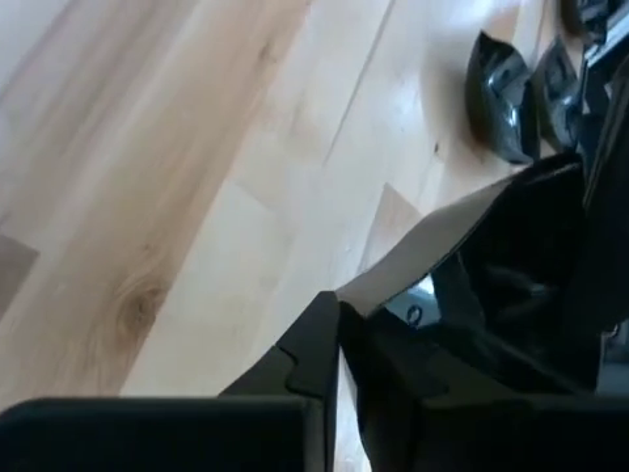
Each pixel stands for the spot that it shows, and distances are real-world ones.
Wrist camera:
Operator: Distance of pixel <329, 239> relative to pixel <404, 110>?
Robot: roughly 0.101 m
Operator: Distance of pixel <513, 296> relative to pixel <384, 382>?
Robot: roughly 0.062 m
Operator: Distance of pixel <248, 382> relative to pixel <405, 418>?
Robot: roughly 0.024 m
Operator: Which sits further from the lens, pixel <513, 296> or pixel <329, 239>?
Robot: pixel <329, 239>
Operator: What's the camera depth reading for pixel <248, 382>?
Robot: roughly 0.062 m
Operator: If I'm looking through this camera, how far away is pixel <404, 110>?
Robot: roughly 0.255 m
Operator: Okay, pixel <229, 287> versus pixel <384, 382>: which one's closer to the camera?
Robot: pixel <384, 382>
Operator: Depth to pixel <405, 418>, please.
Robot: roughly 0.064 m
